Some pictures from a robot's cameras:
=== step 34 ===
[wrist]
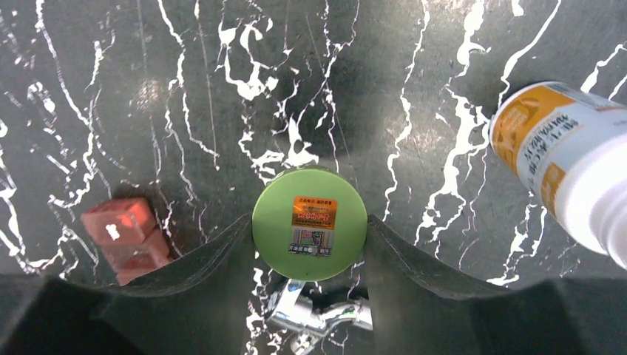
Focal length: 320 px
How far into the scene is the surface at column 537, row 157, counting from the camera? about 5.4 in
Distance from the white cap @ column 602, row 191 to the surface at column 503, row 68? about 3.5 in
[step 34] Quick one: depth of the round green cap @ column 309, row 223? about 5.2 in
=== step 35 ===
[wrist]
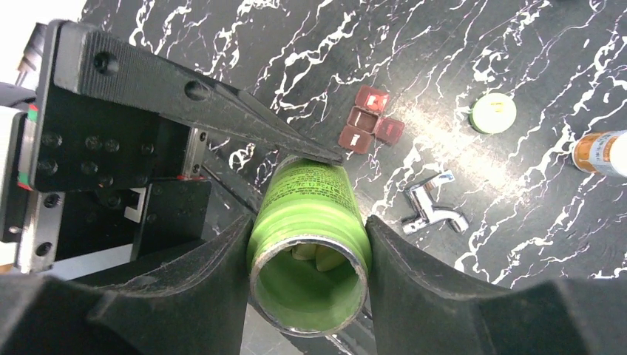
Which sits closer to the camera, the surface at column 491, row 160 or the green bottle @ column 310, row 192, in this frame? the green bottle @ column 310, row 192
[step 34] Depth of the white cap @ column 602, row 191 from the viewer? about 4.2 in
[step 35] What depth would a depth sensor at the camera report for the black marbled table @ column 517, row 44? about 15.5 in
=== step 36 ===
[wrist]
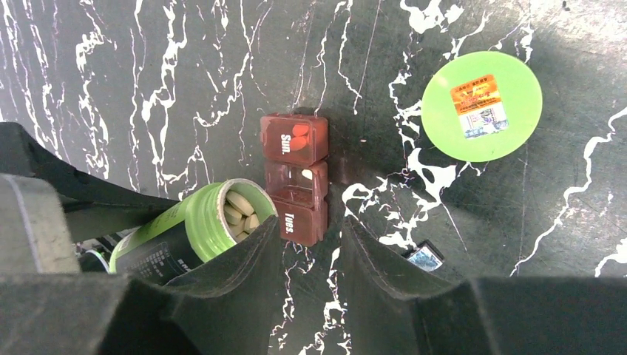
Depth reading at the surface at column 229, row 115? about 9.7 in
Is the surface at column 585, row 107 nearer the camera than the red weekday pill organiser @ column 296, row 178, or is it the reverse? the surface at column 585, row 107
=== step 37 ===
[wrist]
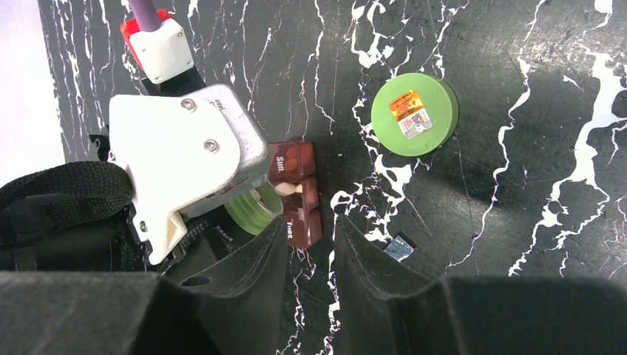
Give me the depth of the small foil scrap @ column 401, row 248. about 8.9 in
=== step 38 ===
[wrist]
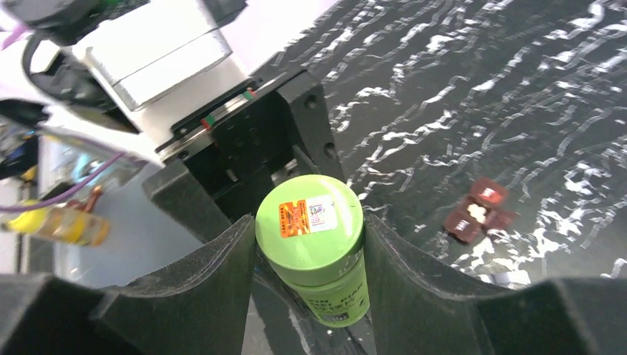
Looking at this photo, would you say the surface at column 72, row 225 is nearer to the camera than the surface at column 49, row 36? no
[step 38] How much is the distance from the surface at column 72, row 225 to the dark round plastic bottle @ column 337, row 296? about 29.7 in
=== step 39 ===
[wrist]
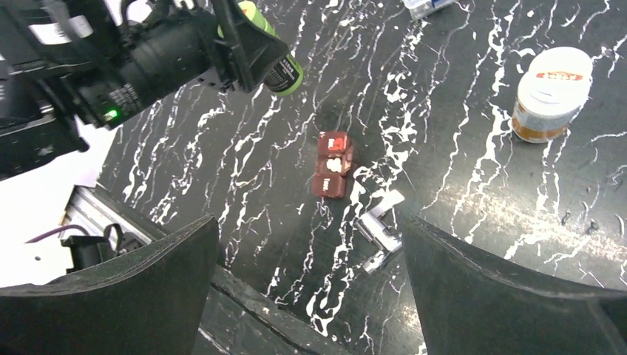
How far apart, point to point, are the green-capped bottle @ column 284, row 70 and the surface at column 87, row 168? about 23.2 in
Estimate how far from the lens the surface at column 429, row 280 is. about 4.5 in
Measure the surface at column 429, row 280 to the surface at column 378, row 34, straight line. about 16.4 in
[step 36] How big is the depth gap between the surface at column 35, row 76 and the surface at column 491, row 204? about 8.8 in
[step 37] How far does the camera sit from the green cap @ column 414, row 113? about 7.4 in
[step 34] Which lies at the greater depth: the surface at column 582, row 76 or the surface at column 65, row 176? the surface at column 65, row 176
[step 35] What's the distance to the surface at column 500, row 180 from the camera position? about 16.3 in
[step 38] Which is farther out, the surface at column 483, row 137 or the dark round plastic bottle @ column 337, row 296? the surface at column 483, row 137
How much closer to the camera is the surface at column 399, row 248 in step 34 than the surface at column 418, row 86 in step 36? 2.8 in
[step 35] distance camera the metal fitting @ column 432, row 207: about 16.5 in
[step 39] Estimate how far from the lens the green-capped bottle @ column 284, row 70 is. about 14.9 in
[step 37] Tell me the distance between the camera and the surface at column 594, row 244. about 6.6 in
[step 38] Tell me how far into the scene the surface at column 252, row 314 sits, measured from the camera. about 20.3 in
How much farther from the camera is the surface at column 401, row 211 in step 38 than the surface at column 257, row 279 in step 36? 15.8 in
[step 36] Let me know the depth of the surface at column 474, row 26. about 5.8 in
